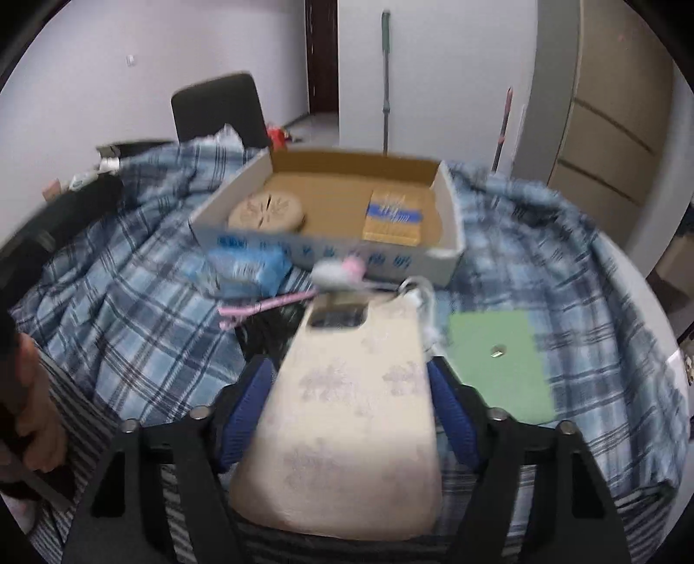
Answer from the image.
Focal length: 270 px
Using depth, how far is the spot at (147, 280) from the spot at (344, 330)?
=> About 227 millimetres.
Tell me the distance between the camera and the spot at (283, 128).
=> About 2931 millimetres.
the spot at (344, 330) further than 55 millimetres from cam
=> Yep.
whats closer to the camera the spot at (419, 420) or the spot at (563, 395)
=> The spot at (419, 420).
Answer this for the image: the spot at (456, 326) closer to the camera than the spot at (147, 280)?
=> Yep.
